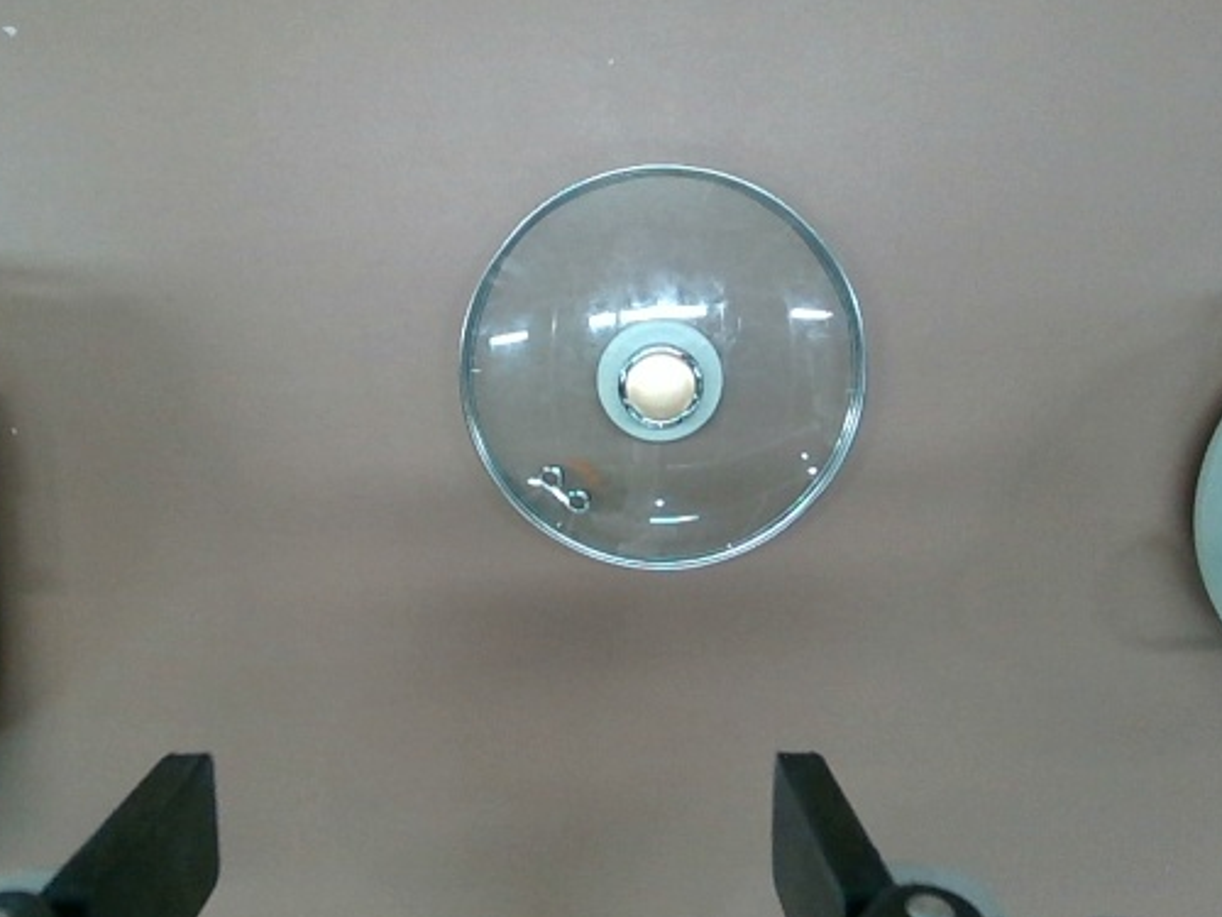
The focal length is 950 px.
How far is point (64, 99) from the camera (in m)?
0.57
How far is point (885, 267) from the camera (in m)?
0.55
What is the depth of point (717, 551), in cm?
57.6
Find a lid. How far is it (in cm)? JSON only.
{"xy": [665, 338], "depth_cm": 54.0}
